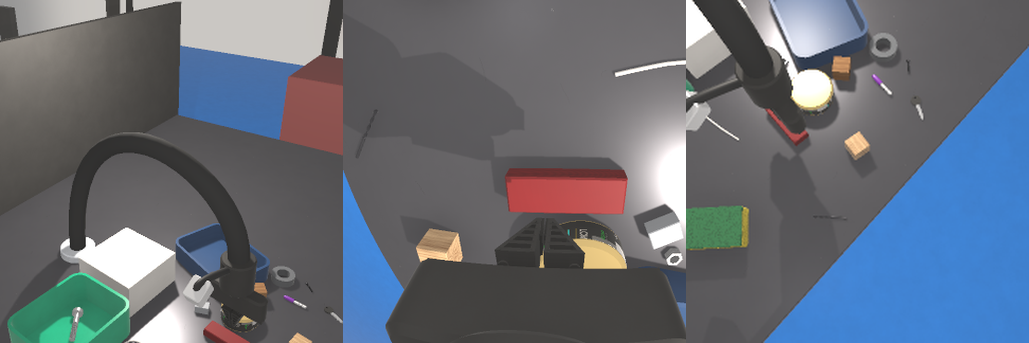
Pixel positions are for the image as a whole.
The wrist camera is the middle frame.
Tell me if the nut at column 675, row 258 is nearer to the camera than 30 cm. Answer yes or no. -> yes
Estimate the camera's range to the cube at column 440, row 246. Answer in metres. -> 0.241 m
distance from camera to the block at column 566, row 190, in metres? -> 0.197 m
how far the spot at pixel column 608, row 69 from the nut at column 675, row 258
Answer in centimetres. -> 19.5 cm
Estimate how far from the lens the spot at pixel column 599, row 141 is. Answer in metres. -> 0.196 m
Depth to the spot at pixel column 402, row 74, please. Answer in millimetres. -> 207 mm
